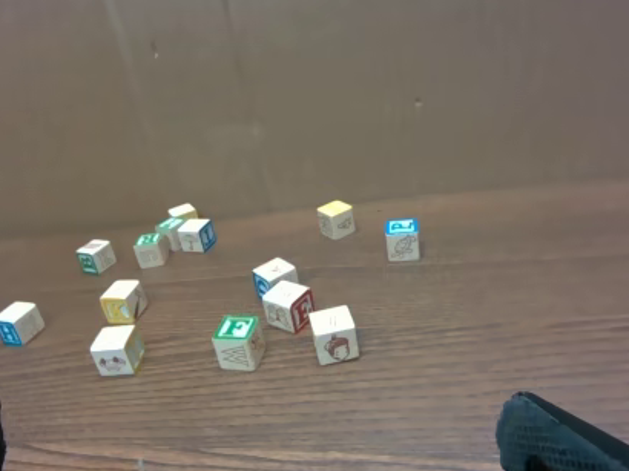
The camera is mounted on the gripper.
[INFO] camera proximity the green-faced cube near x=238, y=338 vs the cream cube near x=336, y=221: The green-faced cube.
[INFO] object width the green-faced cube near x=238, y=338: 3.9 cm.
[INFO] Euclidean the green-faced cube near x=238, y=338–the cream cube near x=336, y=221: 21.4 cm.
